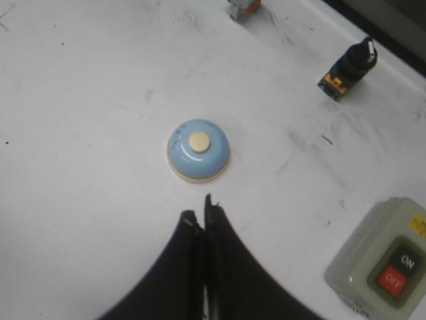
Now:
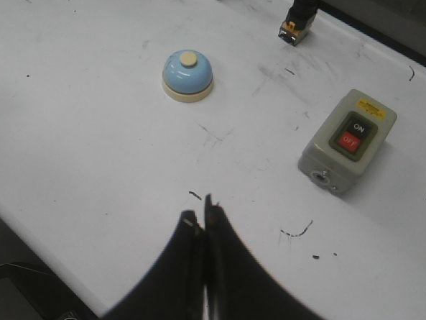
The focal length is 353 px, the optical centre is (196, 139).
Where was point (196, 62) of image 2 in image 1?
[209, 145]
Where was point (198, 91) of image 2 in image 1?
[210, 175]
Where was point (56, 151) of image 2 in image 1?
[40, 251]
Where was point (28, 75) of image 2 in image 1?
[6, 142]
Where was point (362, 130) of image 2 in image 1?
[411, 265]
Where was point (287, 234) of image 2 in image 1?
out of view
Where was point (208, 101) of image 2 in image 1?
[223, 181]
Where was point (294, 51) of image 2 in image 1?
[335, 109]
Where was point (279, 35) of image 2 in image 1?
[319, 84]
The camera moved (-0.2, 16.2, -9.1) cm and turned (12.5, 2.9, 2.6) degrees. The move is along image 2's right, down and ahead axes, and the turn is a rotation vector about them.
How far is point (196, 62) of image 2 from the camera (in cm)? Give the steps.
In image 1: (209, 145)
Lens distortion: small
Corrected for the turn = (209, 145) rotated by (-12.5, -2.9, -2.6) degrees = (193, 223)
Shift in y = 223 − 62 = 161 px
Pixels from centre = 223 − 139 = 84 px
Depth = (focal length × move down − pixels from centre × move ahead) ÷ shift = (353 × 16.2 − 84 × (-9.1)) ÷ 161 = (5718.6 − (-764.4)) ÷ 161 = 6483 ÷ 161 = 40.3 cm
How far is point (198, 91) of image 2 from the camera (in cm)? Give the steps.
In image 1: (210, 175)
Lens distortion: small
Corrected for the turn = (210, 175) rotated by (-12.5, -2.9, -2.6) degrees = (196, 256)
Shift in y = 256 − 91 = 165 px
Pixels from centre = 256 − 139 = 117 px
Depth = (focal length × move down − pixels from centre × move ahead) ÷ shift = (353 × 16.2 − 117 × (-9.1)) ÷ 165 = (5718.6 − (-1064.7)) ÷ 165 = 6783.3 ÷ 165 = 41.1 cm
